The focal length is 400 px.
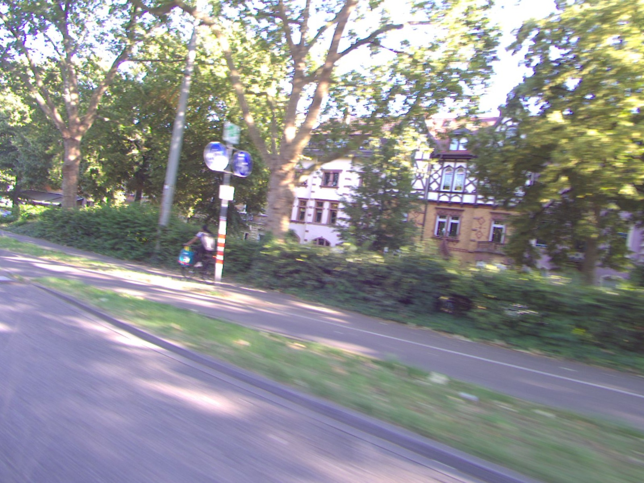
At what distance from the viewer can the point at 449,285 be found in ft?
28.3

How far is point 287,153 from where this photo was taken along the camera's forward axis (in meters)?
12.0

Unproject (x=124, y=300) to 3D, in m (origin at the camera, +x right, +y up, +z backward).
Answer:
(-3.59, -1.04, -7.36)

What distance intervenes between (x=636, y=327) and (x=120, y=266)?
528 inches

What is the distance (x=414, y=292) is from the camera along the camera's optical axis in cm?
937

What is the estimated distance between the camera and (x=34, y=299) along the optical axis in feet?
23.3

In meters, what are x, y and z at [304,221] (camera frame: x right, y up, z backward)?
(-1.79, 2.01, -41.19)

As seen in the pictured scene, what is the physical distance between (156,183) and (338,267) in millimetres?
23368

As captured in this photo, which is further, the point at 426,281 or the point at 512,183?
the point at 512,183

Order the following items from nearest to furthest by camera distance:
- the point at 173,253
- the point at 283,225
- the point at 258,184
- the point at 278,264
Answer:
the point at 278,264 → the point at 283,225 → the point at 173,253 → the point at 258,184

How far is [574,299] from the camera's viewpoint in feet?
24.1

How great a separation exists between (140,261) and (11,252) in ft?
12.3

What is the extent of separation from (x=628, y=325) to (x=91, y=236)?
18390 millimetres

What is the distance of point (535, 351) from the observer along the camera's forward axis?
7.26 meters

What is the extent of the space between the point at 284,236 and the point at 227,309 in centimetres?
446

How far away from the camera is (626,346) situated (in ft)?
23.3

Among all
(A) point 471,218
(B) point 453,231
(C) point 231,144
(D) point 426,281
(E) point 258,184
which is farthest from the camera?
(B) point 453,231

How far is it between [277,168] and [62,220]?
39.6 feet

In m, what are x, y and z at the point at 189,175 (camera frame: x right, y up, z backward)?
(-10.45, 5.00, -31.96)

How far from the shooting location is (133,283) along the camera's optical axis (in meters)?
9.64

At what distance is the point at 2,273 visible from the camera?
9.21 meters

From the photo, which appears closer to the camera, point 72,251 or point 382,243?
point 72,251
